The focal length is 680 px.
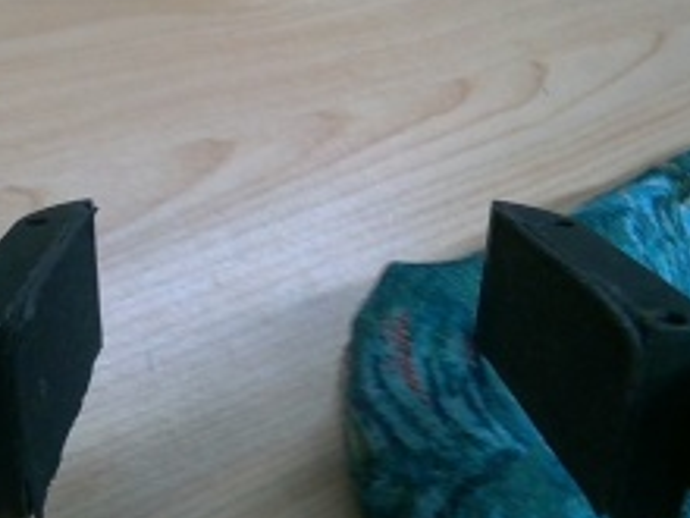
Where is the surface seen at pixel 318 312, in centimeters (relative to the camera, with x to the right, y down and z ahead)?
(-0.7, 1.2, 15.8)

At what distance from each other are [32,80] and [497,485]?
139mm

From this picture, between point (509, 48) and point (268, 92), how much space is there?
3.59 inches

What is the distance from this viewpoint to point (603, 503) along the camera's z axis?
8.1 centimetres

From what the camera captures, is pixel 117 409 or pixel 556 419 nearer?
pixel 556 419

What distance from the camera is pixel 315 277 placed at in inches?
6.39

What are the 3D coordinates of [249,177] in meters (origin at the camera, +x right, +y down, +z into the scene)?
(-0.024, -0.021, 0.170)

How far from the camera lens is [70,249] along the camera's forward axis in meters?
0.083

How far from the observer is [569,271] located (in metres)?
0.086

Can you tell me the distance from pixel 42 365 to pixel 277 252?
93mm

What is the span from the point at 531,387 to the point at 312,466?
0.061 meters

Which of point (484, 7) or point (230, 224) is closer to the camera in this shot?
point (230, 224)

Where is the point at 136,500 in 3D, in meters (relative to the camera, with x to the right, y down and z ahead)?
(-0.039, 0.045, 0.125)

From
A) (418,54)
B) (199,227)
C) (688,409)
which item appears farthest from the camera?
(418,54)

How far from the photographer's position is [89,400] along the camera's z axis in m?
0.130

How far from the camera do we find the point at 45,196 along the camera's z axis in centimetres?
14.7

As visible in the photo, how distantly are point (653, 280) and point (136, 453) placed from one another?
3.68 inches

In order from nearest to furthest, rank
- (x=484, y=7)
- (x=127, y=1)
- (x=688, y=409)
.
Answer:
(x=688, y=409) → (x=127, y=1) → (x=484, y=7)

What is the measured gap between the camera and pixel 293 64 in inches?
7.73

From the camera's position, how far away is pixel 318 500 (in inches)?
5.42

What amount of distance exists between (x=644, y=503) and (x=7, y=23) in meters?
0.174

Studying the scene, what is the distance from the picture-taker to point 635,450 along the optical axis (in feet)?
0.257

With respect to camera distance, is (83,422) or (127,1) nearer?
(83,422)
